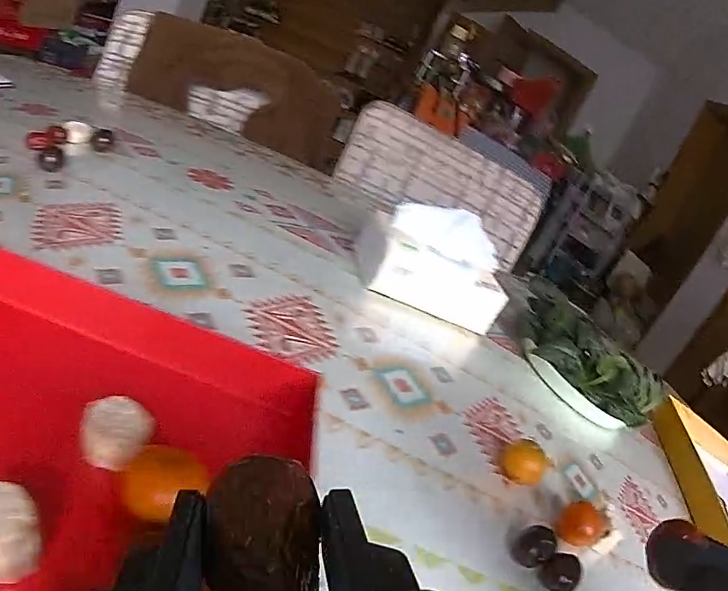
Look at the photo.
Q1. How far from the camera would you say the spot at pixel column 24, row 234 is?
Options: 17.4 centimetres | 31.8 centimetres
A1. 31.8 centimetres

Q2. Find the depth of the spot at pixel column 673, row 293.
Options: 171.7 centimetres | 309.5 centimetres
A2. 309.5 centimetres

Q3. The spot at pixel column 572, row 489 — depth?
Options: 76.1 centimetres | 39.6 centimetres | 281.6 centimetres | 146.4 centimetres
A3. 39.6 centimetres

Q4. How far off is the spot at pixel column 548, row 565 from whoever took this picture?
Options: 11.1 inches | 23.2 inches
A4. 11.1 inches

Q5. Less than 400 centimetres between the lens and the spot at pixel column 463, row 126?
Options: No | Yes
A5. Yes

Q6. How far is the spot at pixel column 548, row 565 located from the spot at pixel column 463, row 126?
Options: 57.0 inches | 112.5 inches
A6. 112.5 inches

